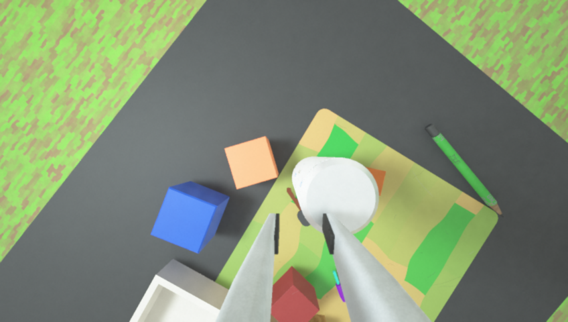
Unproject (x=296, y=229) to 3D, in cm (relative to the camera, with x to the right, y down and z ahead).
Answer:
(1.6, 8.8, 27.4)

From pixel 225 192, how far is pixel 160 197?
83 millimetres

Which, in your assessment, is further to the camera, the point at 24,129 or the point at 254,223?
the point at 24,129

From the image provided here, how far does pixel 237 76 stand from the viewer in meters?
0.27

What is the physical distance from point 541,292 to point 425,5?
1448mm

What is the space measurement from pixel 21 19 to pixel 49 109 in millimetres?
514

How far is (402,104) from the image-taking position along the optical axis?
0.889 feet

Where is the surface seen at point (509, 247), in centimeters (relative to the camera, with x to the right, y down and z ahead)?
(29.1, 11.1, 27.6)

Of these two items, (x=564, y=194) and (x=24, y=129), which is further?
(x=24, y=129)

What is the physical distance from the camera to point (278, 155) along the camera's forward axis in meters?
0.27

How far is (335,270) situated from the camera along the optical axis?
0.28 metres

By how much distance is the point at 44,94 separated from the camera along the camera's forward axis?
1.19 m

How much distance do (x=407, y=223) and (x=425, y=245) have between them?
3.7 cm

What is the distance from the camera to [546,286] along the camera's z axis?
0.28 m

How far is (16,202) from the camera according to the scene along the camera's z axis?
120.9cm

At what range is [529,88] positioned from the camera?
1197 millimetres

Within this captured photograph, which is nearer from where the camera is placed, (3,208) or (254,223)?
(254,223)
